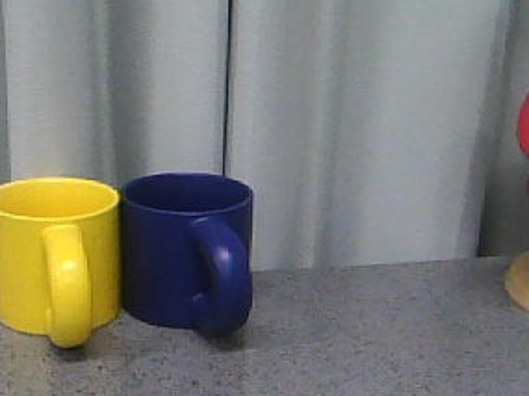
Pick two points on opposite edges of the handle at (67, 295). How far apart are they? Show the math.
True span ≈ 7.3 cm
Opposite edges: (65, 225), (70, 346)
Apparent span = √((70 − 65)² + (346 − 225)²) = 121 px
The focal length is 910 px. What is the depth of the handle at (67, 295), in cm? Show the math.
Depth = focal length × true span / apparent span = 910 × 7.3 / 121 = 54.9 cm
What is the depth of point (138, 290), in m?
0.60
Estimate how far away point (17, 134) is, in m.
0.62
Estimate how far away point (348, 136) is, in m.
0.67
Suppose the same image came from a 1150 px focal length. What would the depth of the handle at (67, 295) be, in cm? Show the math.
Depth = focal length × true span / apparent span = 1150 × 7.3 / 121 = 69.4 cm
